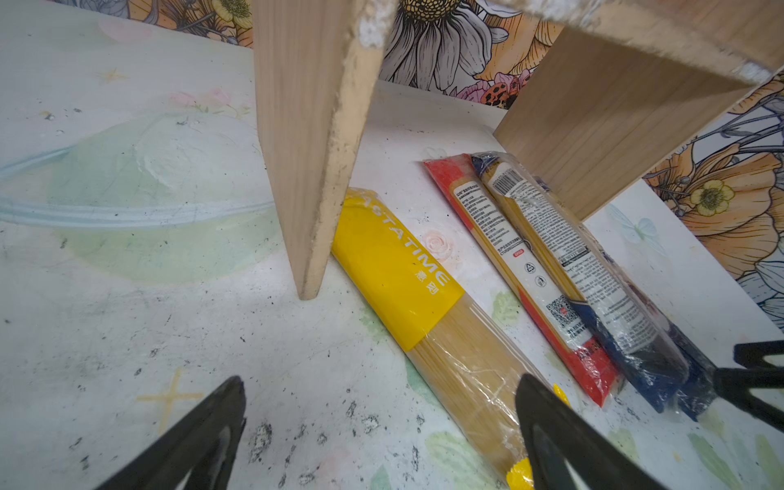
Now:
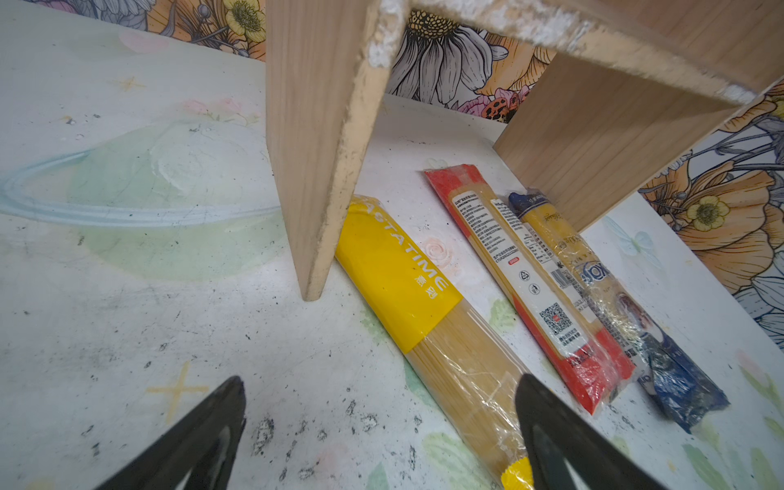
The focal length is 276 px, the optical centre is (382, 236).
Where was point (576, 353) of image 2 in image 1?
[584, 345]
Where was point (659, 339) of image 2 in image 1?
[665, 328]
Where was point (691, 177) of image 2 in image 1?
[695, 160]
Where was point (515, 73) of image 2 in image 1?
[515, 57]
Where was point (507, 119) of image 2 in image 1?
[508, 105]
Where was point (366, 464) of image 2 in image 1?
[367, 466]
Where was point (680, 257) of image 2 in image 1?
[684, 243]
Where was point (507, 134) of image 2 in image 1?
[508, 120]
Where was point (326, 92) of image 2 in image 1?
[314, 78]
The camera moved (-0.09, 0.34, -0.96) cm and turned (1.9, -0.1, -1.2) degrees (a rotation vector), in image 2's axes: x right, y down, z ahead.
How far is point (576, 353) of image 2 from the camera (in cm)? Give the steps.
Same point in image 1: (584, 345)
Lens distortion: small
With the camera's turn undone = (584, 345) rotated by (-1.9, 0.1, 1.2) degrees = (585, 360)
Parallax in x = 585 - 576 = 9 px, too small to triangulate
Estimated depth: about 25.8 cm
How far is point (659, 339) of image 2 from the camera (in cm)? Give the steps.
Same point in image 1: (665, 328)
Lens distortion: small
With the camera's turn undone = (665, 328) rotated by (-1.9, 0.1, 1.2) degrees = (667, 344)
Parallax in x = 667 - 659 = 8 px, too small to triangulate
Estimated depth: about 29.1 cm
